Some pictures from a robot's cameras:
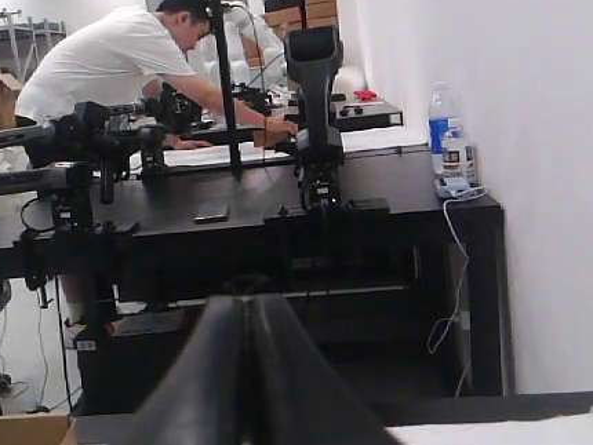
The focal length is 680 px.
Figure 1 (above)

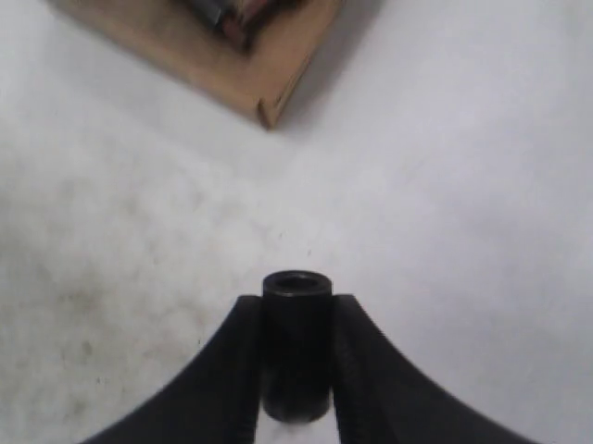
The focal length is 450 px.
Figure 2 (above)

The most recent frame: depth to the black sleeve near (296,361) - 0.11 m
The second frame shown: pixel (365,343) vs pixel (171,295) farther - pixel (171,295)
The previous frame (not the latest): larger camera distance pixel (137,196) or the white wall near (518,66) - pixel (137,196)
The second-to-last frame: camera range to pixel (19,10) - 5.03 m
